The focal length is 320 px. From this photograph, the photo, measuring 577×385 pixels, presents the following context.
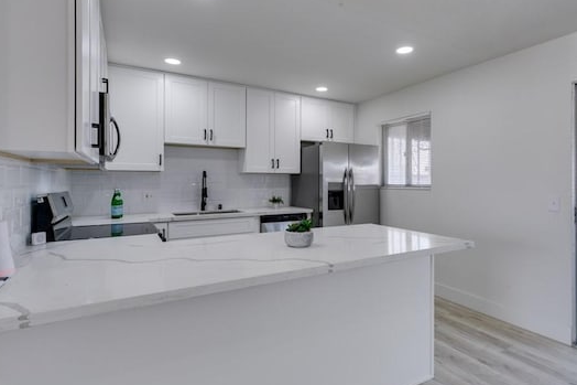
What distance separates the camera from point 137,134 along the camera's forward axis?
11.2 feet

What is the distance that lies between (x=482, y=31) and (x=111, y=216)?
3.77 meters

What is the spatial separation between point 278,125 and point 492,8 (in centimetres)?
261

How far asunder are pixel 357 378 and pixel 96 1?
8.17 feet

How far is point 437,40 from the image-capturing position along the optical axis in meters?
2.55

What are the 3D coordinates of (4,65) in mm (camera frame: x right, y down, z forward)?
(-936, -423, 1119)

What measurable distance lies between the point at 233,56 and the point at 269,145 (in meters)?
1.30

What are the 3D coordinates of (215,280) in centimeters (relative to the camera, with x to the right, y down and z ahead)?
(-25, 30, 114)

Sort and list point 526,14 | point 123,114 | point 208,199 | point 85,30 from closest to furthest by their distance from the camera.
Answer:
1. point 85,30
2. point 526,14
3. point 123,114
4. point 208,199

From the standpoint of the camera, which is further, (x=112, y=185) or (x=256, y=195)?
(x=256, y=195)

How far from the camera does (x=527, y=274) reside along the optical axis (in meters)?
2.70

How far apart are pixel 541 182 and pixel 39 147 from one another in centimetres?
330

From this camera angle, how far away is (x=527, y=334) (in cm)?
264

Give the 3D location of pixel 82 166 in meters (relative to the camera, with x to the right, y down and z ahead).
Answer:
(-1.58, -0.21, 2.60)

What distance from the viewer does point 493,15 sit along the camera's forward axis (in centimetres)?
212

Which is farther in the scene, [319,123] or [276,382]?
[319,123]

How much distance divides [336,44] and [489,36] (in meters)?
1.24

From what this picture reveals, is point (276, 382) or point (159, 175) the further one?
point (159, 175)

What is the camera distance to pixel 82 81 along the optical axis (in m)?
1.21

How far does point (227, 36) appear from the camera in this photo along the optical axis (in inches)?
102

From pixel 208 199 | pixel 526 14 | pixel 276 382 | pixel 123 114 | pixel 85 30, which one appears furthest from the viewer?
pixel 208 199

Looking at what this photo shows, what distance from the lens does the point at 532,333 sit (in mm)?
2653

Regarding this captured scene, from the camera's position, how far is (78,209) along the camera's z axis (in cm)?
345
